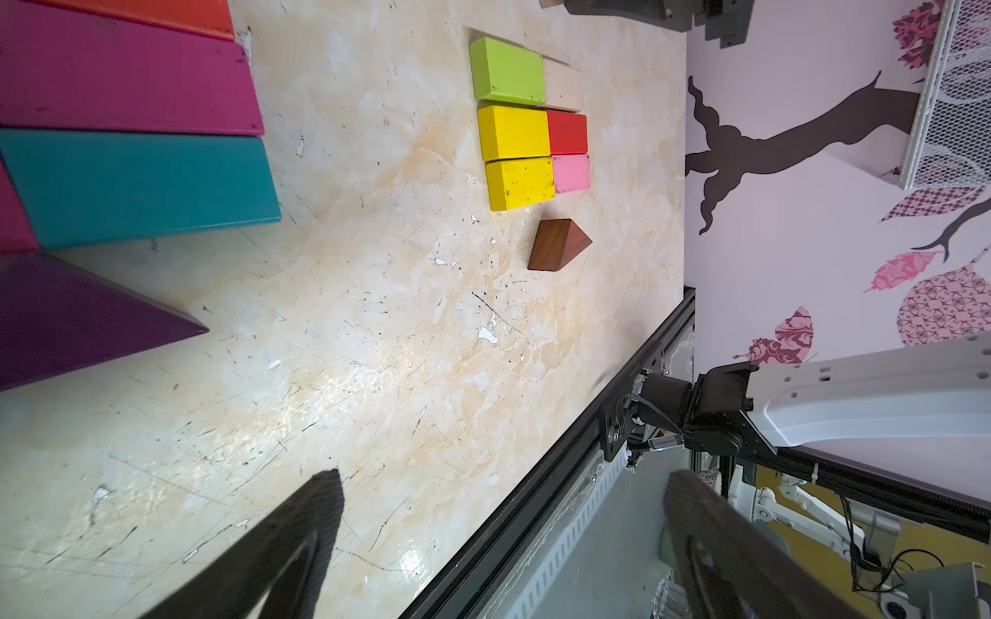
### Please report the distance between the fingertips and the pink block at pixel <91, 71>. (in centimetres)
15.8 centimetres.

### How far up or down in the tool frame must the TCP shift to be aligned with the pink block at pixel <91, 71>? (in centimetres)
Up 9.7 centimetres.

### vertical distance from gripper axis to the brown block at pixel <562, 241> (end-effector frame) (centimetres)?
Up 0.3 centimetres.

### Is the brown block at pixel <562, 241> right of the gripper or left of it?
Right.

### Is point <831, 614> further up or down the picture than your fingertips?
Down.

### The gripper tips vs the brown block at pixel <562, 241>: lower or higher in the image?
Lower.

